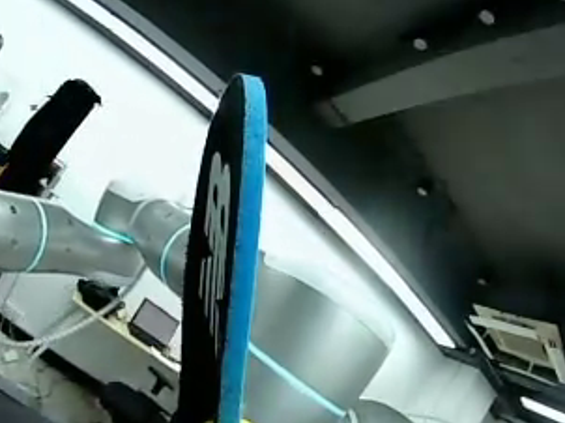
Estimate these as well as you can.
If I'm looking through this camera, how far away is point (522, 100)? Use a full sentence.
Looking through the camera, point (522, 100) is about 86 in away.
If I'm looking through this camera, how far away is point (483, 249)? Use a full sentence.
Looking through the camera, point (483, 249) is about 144 in away.
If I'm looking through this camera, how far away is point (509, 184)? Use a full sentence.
Looking through the camera, point (509, 184) is about 111 in away.
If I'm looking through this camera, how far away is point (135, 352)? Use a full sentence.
Looking through the camera, point (135, 352) is about 112 in away.
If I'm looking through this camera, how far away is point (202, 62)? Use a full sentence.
Looking through the camera, point (202, 62) is about 116 in away.
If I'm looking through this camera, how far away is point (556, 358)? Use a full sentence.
Looking through the camera, point (556, 358) is about 106 in away.
